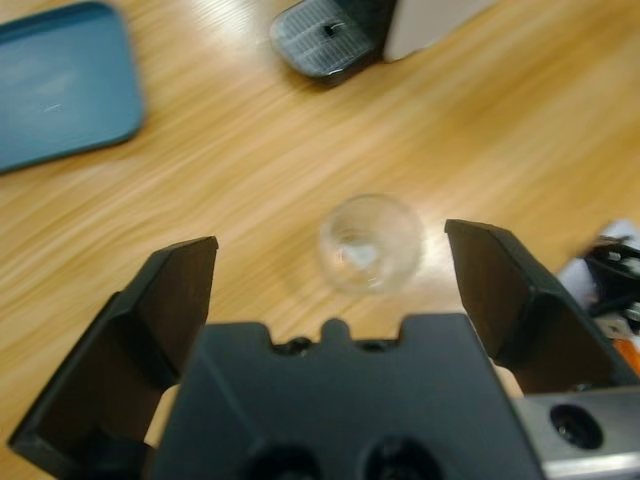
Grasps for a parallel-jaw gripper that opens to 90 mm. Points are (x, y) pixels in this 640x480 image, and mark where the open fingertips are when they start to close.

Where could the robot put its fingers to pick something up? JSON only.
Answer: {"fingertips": [[311, 224], [416, 213]]}

